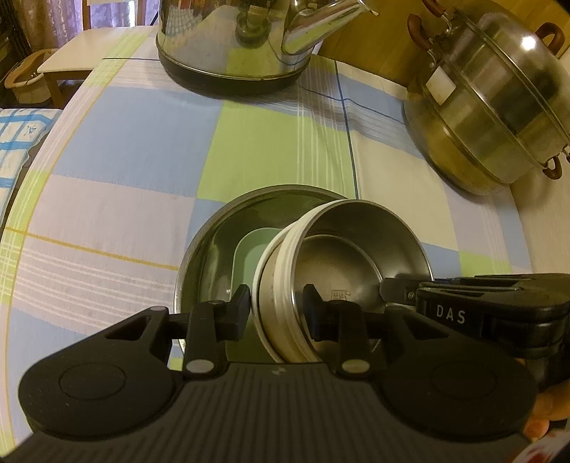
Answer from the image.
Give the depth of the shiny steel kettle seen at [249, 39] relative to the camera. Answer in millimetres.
The camera is 241 mm from the shiny steel kettle seen at [249, 39].

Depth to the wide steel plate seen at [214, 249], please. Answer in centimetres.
Roughly 18.7 cm.

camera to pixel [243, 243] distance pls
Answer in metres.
That's 0.204 m.

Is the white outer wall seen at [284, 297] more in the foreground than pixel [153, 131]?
Yes.

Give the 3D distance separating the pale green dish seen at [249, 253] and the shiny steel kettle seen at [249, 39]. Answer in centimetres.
Best guess: 23.1 cm.

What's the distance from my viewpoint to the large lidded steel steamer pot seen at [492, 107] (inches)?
8.9 in or so.

